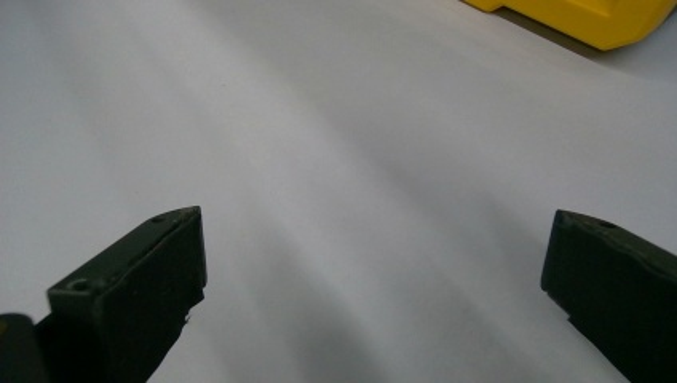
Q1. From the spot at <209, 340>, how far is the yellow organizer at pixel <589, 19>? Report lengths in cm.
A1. 22.0 cm.

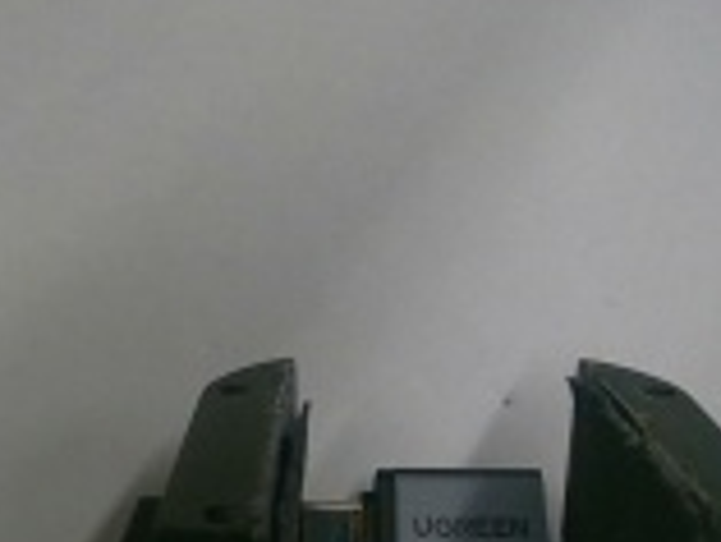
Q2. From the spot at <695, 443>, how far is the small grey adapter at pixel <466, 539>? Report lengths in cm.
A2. 3.3 cm.

